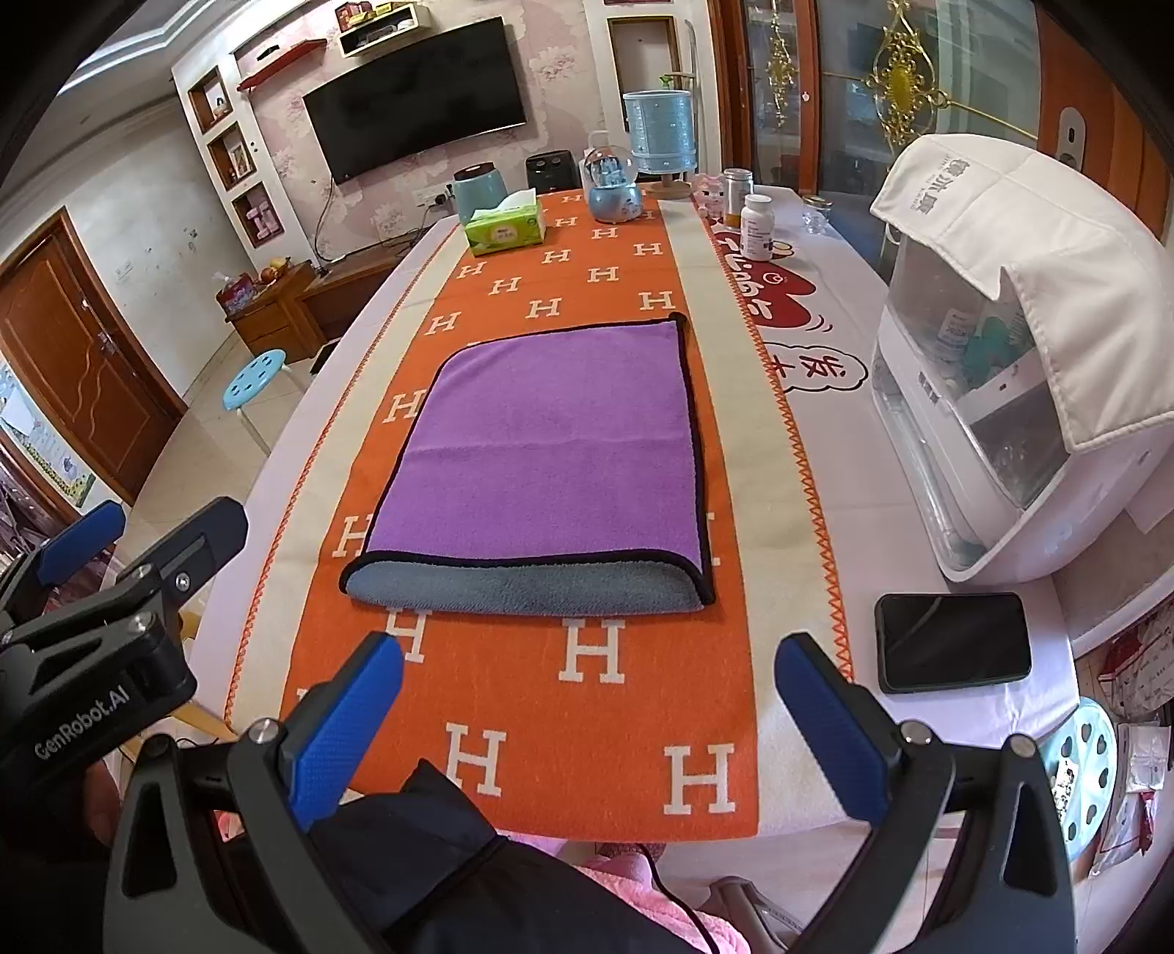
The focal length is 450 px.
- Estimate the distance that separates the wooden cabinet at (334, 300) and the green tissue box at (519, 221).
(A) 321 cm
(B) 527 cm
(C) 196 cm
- C
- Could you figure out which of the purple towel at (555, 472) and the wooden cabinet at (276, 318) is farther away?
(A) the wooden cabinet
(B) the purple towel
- A
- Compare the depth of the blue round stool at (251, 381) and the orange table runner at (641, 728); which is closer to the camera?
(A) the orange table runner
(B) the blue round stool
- A
